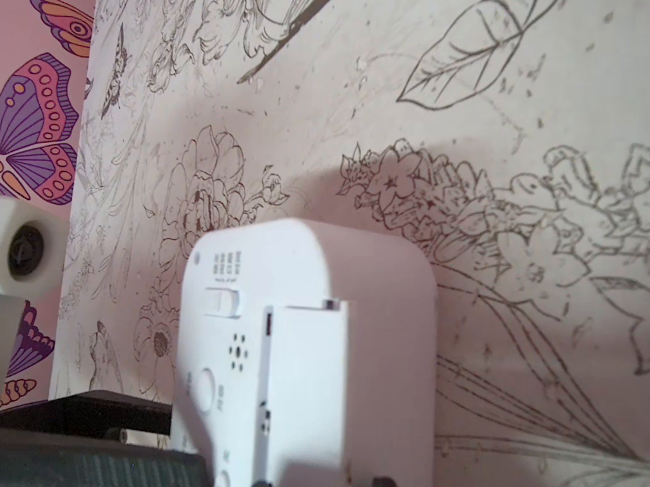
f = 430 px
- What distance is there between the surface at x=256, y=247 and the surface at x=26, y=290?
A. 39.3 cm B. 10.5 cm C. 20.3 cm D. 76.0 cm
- B.
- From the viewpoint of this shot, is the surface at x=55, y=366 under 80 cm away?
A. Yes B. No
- A.
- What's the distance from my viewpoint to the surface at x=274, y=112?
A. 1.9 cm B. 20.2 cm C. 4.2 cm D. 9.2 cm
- B.
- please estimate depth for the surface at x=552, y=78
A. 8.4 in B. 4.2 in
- B.
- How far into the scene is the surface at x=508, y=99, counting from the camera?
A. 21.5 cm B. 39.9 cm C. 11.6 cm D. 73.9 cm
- C.
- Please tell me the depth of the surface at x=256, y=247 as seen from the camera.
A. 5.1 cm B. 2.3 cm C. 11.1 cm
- C.
